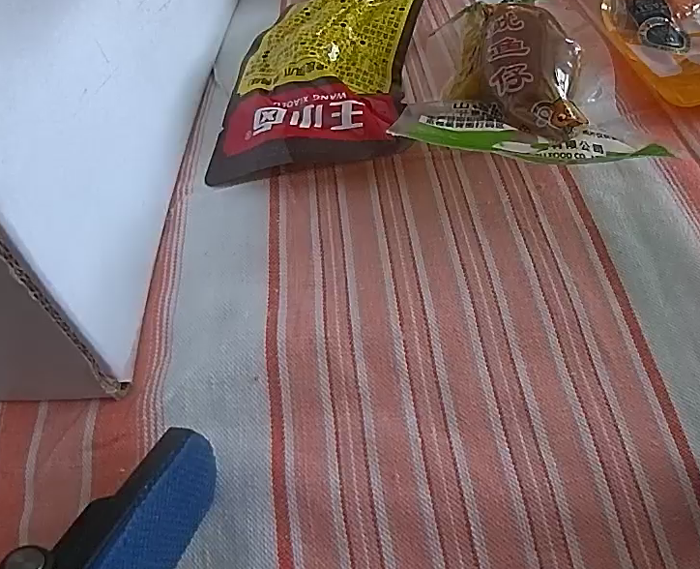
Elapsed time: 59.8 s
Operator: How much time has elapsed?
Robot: 59.8 s
Operator: Give me the depth of the white cardboard box near column 70, row 42.
Robot: around 0.137 m
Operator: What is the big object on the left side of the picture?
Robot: It is a white cardboard box.
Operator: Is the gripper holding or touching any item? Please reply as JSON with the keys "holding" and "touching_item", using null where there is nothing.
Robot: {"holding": null, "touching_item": null}
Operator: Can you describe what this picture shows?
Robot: Several packaged snacks with Chinese writing and a white cardboard box sit on a striped cloth, with a blue and black gripper finger at the lower left.
Operator: For this image, determine the depth of the brown snack near column 519, row 71.
Robot: around 0.170 m
Operator: What distance separates the spot at column 213, row 526 from the camera?
Robot: around 0.136 m
Operator: Does the orange packet near column 688, row 13 or the striped tablecloth near column 505, row 322 sit farther from the camera?
Robot: the orange packet
